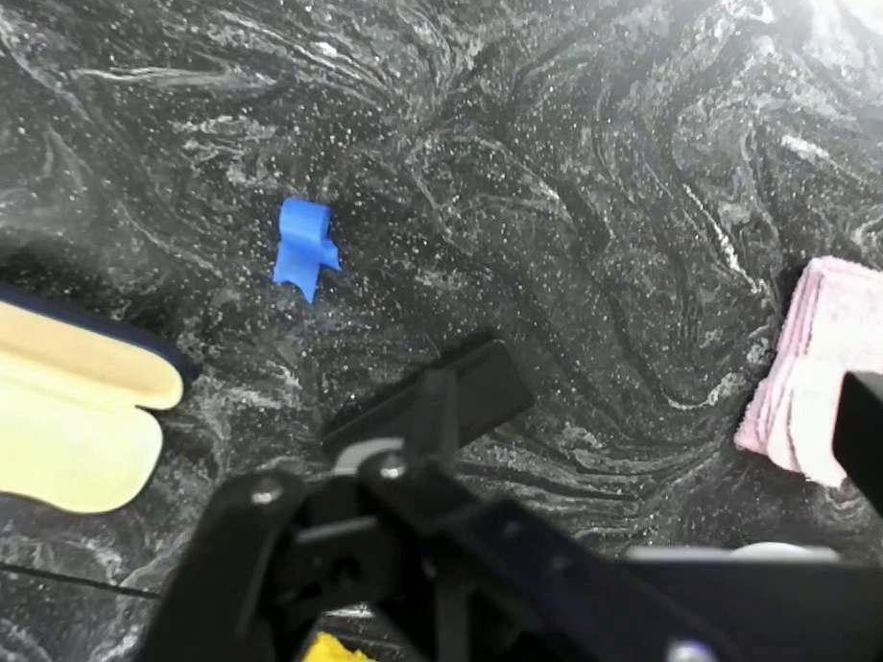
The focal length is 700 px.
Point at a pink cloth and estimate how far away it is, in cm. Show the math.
Position in the image: (849, 298)
Endpoints: (785, 468), (866, 268)
Apparent size = √((866 - 785)² + (468 - 268)²) = 216 px
Actual size ≈ 14.0 cm
Distance = focal length · actual size / apparent size = 700 · 14.0 / 216 = 45.4 cm
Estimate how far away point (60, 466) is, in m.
0.38
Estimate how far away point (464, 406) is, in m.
0.44
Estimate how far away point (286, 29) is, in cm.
39.3
